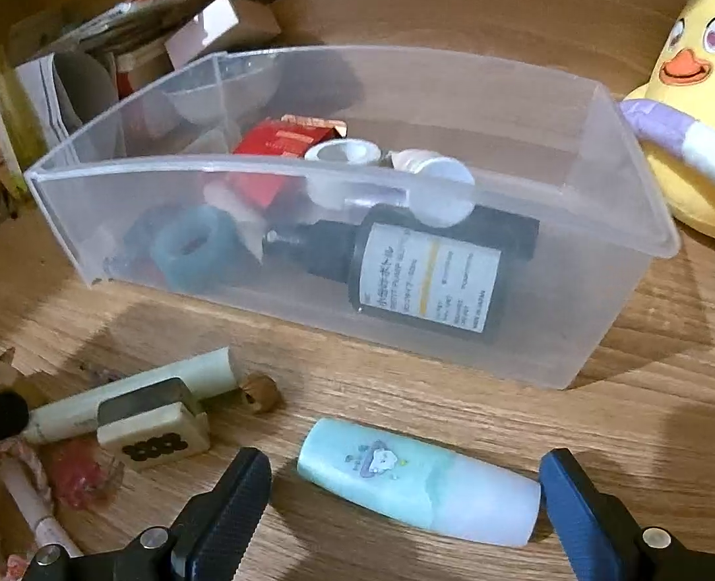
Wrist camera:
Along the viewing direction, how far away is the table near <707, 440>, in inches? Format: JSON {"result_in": 4.2}
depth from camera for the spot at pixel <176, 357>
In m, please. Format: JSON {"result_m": 0.157}
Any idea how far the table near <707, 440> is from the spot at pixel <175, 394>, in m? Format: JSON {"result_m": 0.194}
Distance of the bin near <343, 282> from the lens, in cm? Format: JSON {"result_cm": 13.4}
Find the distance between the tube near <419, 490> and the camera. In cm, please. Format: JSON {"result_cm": 9.8}
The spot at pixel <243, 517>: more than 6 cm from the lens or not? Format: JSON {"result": true}
